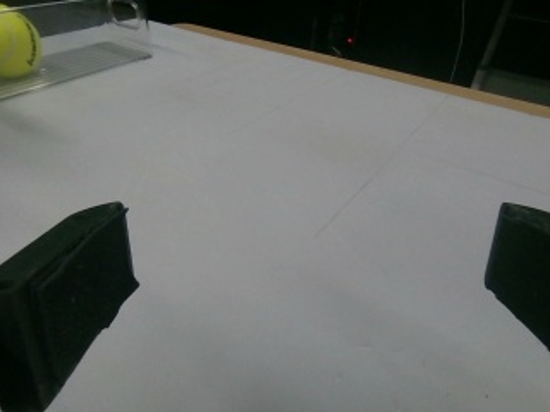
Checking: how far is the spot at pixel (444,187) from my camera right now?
259 mm.
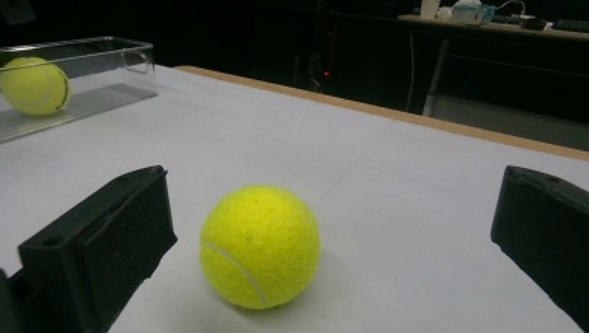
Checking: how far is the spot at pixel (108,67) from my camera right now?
416 mm.
